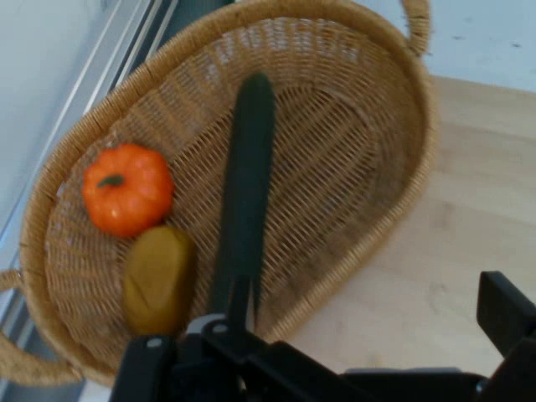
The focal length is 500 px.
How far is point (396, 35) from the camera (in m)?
0.399
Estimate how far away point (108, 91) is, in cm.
60.0
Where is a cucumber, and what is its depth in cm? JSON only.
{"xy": [247, 202], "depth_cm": 39.5}
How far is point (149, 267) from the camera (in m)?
0.391
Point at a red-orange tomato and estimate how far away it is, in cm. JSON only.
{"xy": [128, 188], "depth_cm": 43.0}
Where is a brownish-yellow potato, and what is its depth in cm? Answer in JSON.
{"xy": [160, 280], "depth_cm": 38.7}
